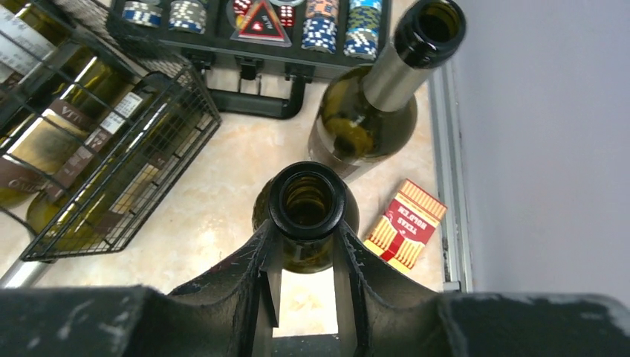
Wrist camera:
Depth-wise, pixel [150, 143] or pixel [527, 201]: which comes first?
Pixel [150, 143].

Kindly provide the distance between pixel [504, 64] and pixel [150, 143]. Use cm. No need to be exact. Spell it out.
Forty-three centimetres.

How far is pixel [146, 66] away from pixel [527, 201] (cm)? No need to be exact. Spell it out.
Forty-nine centimetres.

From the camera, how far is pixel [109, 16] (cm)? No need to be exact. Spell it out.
Thirty-six centimetres.

